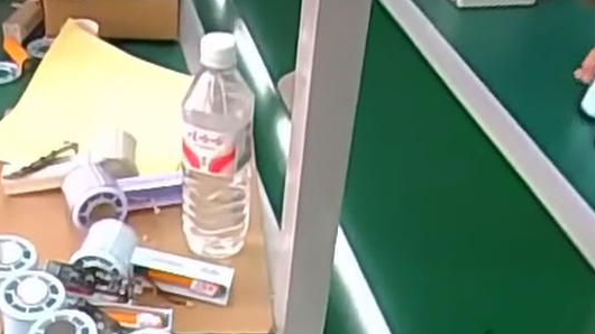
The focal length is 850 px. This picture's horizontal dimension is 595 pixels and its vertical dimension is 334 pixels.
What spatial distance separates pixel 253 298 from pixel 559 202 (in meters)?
0.352

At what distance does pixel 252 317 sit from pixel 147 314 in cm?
10.1

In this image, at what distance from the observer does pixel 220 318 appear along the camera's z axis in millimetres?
772

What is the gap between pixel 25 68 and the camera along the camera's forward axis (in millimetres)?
1130

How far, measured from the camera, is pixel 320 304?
0.759m

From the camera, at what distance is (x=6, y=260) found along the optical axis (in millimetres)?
748

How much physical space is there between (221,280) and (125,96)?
43.5 cm

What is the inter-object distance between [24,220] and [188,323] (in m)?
0.254

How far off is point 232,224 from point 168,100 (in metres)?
0.362

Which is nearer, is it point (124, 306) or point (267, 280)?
point (124, 306)

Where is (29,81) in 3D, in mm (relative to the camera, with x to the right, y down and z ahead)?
(-353, -114, 1098)

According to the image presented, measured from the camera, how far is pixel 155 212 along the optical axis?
88.2 centimetres

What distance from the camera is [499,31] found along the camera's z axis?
147.6 centimetres

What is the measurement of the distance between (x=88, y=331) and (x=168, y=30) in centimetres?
63.9

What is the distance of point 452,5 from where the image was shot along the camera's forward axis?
57.58 inches

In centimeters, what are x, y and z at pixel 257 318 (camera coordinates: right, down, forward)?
(-3.7, 14.0, 77.3)

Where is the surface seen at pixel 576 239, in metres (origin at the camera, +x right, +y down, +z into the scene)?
(0.286, 0.077, 0.922)

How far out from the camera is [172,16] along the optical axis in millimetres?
1208

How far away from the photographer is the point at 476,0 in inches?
56.19
